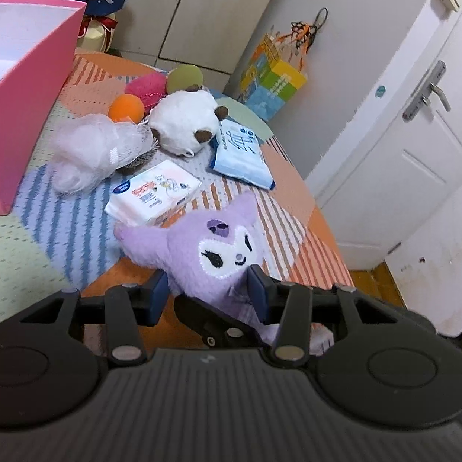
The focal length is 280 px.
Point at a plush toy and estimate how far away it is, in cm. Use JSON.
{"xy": [185, 120], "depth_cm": 27.6}
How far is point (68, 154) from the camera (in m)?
0.19
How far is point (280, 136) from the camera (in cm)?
85.0
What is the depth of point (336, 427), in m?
0.04
